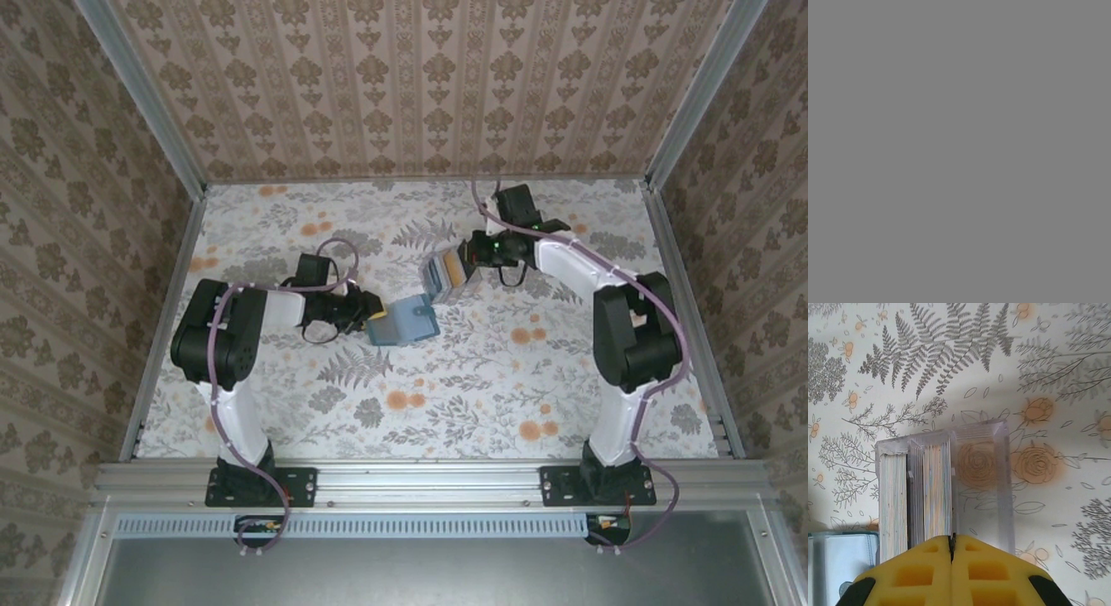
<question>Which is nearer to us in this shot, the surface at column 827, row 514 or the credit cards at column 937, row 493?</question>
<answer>The credit cards at column 937, row 493</answer>
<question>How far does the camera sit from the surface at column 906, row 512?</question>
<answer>15.2 cm</answer>
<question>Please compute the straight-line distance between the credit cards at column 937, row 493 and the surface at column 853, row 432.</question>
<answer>14.7 cm</answer>
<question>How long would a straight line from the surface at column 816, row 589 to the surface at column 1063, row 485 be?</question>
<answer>24.8 cm</answer>
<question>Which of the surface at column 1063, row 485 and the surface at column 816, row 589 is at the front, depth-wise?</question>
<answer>The surface at column 1063, row 485</answer>
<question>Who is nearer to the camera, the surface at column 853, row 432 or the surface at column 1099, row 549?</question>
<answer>The surface at column 1099, row 549</answer>
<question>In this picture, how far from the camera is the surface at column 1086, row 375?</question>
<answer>17.2 cm</answer>
